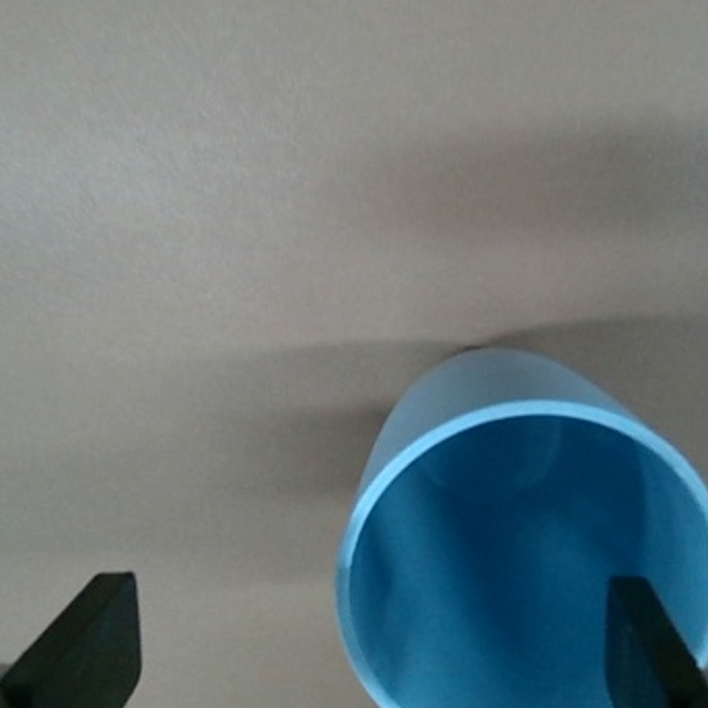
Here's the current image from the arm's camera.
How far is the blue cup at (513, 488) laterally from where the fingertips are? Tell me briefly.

Probably 1.6 inches to the right.

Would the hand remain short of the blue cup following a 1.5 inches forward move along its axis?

Yes.

